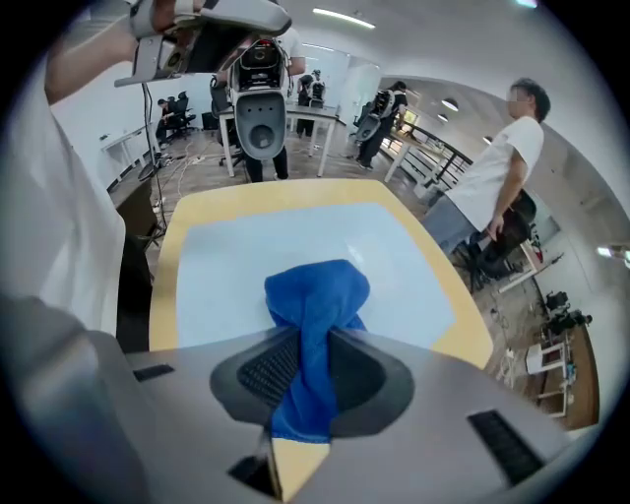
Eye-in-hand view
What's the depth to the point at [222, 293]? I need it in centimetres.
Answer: 13.7 centimetres
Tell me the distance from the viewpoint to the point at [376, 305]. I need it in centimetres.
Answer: 15.6 centimetres
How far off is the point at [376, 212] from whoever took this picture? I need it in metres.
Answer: 0.250 metres
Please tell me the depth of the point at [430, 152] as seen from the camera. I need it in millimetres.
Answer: 1703 millimetres
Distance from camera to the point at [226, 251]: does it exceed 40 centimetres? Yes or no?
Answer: No
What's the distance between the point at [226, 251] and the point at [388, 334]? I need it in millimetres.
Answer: 207 millimetres
